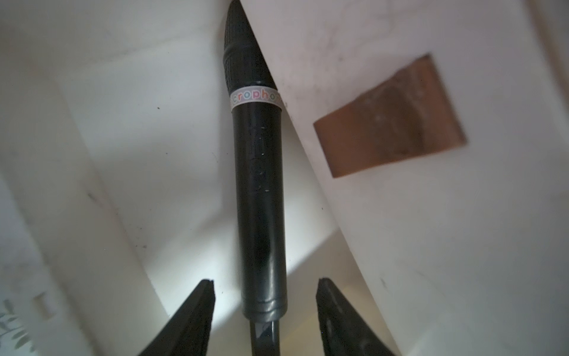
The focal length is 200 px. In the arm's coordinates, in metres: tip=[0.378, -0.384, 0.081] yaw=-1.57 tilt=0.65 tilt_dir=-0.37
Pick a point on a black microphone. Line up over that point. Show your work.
Black microphone: at (255, 100)
Where the gripper would land: (260, 273)
Offset right in the image ~ -0.005 m
Offset up in the image ~ 0.096 m
Image right, in the arm's axes = (cos(yaw), sin(yaw)) = (cos(-1.57), sin(-1.57)) = (0.001, -1.000)
Image up, in the arm's axes = (-sin(yaw), cos(yaw)) = (1.000, 0.001)
Move = offset right * image right + offset up * image up = -0.005 * (0.001, -1.000) + 0.096 * (1.000, 0.001) = (0.096, 0.005) m
Goal = tip + move = (0.378, -0.384) + (0.096, 0.005) = (0.474, -0.379) m
Distance to move = sqrt(0.096**2 + 0.005**2) = 0.096 m
Lined up before moving (within 0.02 m)? 0.096 >= 0.02, so no
